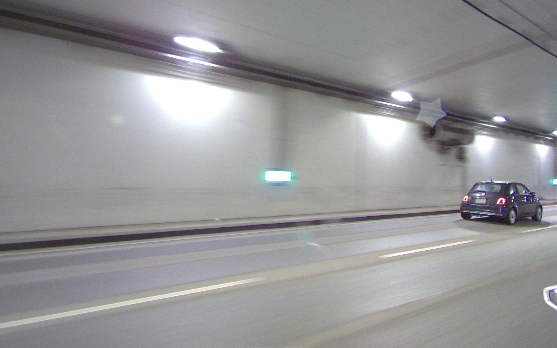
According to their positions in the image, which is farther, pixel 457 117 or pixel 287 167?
pixel 457 117

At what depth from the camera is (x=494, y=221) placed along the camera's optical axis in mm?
10130

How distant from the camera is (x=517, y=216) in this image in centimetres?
1135

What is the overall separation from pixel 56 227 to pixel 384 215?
10075 millimetres

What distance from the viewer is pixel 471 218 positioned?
35.2 ft

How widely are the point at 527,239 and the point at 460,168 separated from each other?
961cm

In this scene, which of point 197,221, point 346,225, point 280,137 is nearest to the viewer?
point 197,221

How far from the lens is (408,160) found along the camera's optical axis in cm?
1357

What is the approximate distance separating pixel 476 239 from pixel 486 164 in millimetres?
12998

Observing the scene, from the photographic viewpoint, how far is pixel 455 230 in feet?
26.8

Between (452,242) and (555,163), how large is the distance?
2455 centimetres

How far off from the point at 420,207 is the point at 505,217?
308 cm

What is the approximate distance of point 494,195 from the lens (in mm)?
9553

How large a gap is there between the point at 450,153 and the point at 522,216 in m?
5.44

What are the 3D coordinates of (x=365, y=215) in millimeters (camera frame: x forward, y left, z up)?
(10264, -3066, -1360)

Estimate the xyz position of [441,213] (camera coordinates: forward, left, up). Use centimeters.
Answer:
(1207, -681, -153)

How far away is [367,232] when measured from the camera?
7.88 metres

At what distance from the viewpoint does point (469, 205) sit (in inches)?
390

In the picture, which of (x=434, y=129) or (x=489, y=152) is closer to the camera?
(x=434, y=129)

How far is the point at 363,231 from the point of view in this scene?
7.94 metres

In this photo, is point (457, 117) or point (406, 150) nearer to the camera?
point (406, 150)

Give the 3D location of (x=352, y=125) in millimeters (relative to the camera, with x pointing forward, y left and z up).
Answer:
(11758, -2977, 1989)

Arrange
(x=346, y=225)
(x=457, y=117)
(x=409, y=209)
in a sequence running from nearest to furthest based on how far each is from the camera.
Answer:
(x=346, y=225)
(x=409, y=209)
(x=457, y=117)
